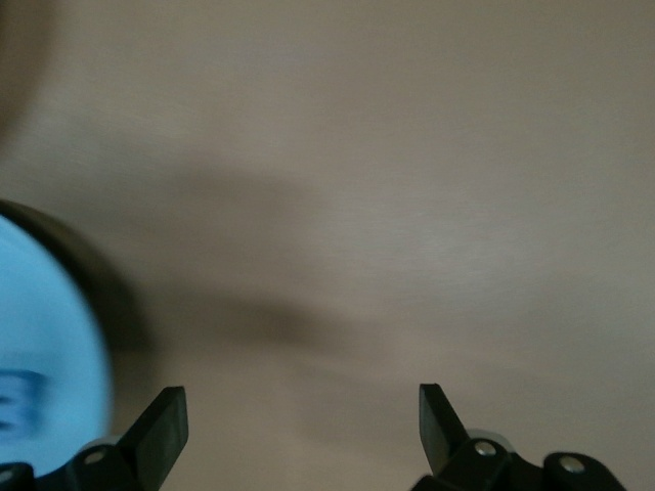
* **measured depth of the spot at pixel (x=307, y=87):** 21.2cm.
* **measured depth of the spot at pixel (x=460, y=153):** 22.5cm.
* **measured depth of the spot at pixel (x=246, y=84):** 20.9cm.
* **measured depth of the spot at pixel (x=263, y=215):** 21.5cm.
